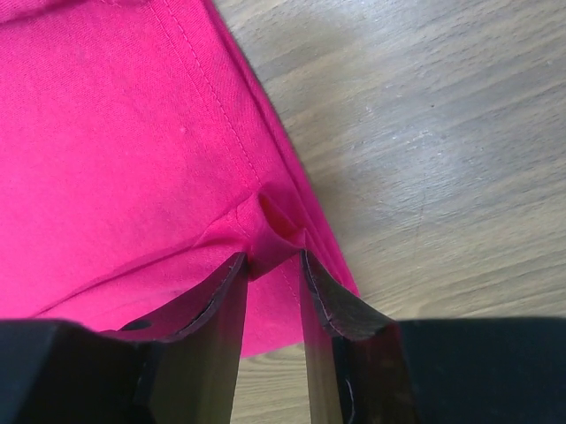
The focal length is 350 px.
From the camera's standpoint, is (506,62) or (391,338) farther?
(506,62)

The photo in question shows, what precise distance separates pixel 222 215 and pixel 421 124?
0.094 meters

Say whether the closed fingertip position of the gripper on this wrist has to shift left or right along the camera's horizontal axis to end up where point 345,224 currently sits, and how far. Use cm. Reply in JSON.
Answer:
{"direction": "right", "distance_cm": 3.3}

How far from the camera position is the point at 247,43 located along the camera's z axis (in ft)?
0.433

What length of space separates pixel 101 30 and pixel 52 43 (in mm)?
22

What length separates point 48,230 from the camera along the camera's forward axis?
175 millimetres

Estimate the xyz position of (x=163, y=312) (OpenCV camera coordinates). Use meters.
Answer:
(-0.029, 0.024, 0.084)

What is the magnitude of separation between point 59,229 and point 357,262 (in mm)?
149

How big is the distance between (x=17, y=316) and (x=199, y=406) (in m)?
0.191

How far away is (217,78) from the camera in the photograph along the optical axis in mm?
137

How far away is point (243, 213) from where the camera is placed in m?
0.155

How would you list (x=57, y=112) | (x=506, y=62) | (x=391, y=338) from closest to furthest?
(x=391, y=338), (x=506, y=62), (x=57, y=112)

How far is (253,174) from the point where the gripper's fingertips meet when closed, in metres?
0.038

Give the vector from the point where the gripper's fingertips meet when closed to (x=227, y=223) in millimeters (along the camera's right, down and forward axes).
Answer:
(-21, -15, 11)

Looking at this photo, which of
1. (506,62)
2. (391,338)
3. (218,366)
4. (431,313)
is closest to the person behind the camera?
(391,338)

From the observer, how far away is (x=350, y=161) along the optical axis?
14.7 cm

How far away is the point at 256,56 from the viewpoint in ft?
0.438

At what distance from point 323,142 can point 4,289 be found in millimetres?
193

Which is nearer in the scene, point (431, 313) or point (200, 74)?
point (200, 74)

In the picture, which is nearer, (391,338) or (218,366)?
(391,338)

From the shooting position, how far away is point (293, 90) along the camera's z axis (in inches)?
5.42

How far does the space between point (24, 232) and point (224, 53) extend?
0.138 m

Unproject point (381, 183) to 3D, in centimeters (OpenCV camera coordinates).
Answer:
(4.2, -1.3, 15.0)

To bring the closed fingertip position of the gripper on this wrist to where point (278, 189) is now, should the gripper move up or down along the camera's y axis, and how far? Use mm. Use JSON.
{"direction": "up", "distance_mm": 30}

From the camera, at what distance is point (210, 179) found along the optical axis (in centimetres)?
15.5

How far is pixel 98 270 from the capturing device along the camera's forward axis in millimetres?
182

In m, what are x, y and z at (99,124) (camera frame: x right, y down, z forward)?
(-0.080, -0.039, 0.149)
